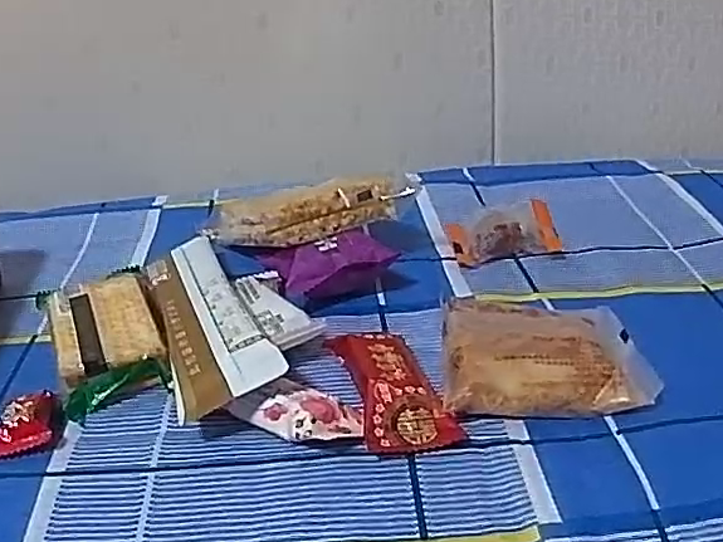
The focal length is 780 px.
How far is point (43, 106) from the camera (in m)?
0.532
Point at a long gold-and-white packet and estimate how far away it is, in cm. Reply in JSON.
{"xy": [219, 336], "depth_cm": 30.8}
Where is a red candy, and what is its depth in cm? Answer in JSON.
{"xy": [22, 424], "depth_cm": 29.1}
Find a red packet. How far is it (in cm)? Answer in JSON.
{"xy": [402, 408], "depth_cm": 27.4}
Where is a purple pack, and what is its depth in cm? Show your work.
Position in the image: (331, 264)
Edge pixels: (281, 281), (395, 249)
Size in the image = √((395 − 281)² + (281 − 249)²) = 118 px
True size ≈ 5.6 cm
Distance from the camera = focal length × true size ÷ size in the image = 780 × 5.6 ÷ 118 = 37.0 cm
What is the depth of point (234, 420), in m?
0.300
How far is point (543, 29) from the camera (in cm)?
51.0
